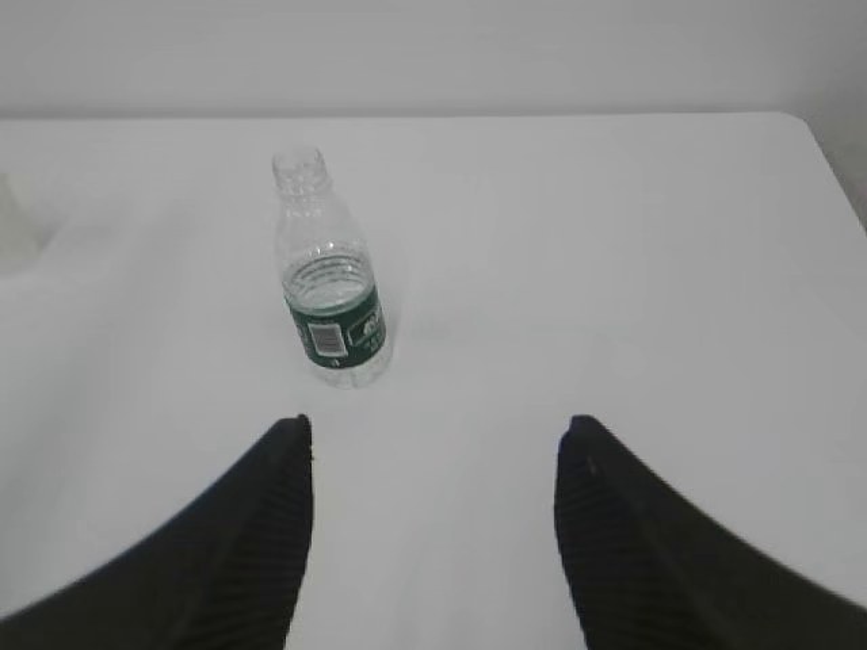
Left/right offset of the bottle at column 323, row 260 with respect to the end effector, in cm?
left 5.8
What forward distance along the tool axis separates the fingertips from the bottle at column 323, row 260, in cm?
26.4
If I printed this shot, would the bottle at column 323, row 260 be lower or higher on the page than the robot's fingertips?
higher
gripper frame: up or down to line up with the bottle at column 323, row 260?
down
